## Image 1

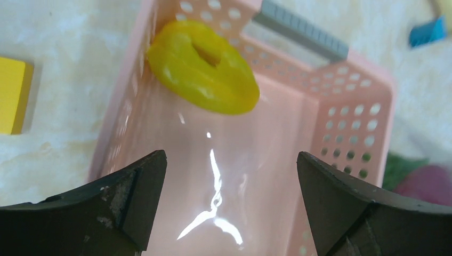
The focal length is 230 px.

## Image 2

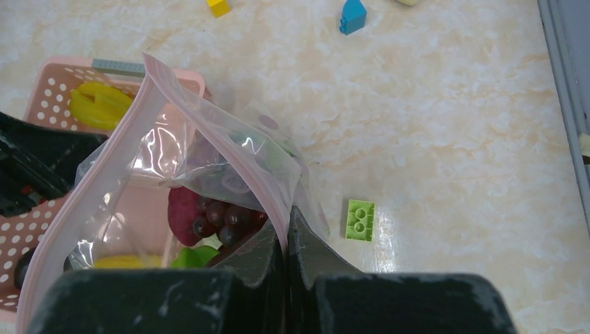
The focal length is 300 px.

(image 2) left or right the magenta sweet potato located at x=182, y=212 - left
